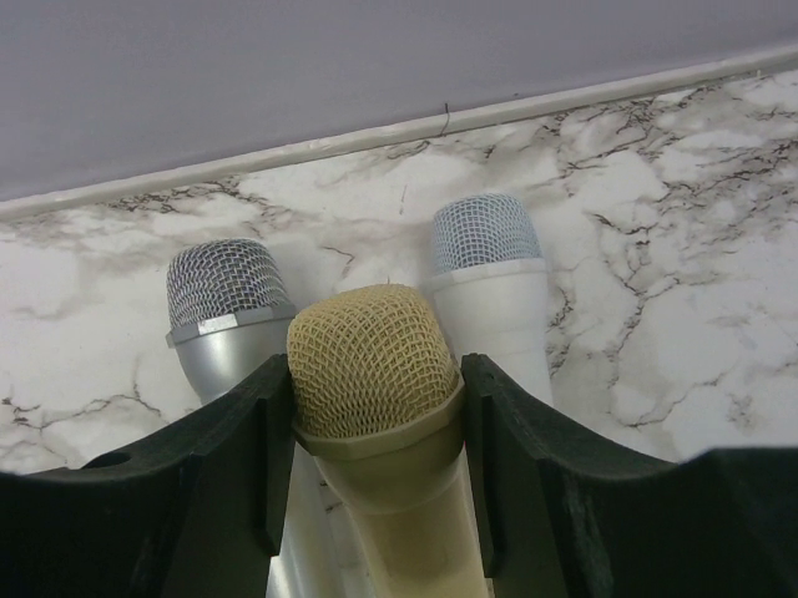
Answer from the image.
If you average the pixel positions of the silver microphone at pixel 225,312 and the gold microphone at pixel 374,374, is the result to the left or right of the silver microphone at pixel 225,312? -> Right
If an outpainting tool extended the scene outward past the silver microphone at pixel 225,312, away from the gold microphone at pixel 374,374, which border would grow, left or right? -> Left
